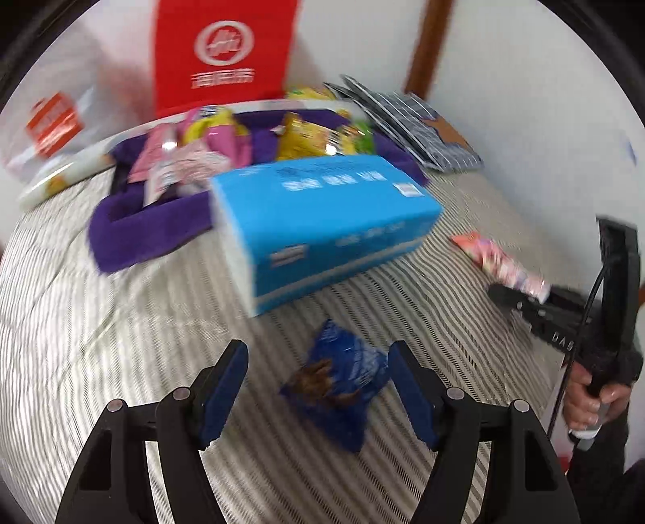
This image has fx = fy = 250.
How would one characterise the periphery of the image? The upper corners are darkened by a curved black border, as is typical of a wide-angle lens.
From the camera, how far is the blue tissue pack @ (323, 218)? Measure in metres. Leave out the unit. 0.130
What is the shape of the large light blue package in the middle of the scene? A rectangular block
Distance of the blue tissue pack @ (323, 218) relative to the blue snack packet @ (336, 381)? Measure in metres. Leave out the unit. 0.085
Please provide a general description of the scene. A striped fabric surface holds a number of packaged items, a purple cloth and a folded striped cloth, with a red bag and a translucent white plastic bag near the back. Black gripper jaws with blue pads extend from the bottom of the view. At the right, a person's hand holds another black gripping device near a pink packet.
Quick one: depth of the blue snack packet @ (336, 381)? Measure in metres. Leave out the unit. 0.118
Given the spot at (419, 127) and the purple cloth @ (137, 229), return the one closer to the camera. purple cloth @ (137, 229)
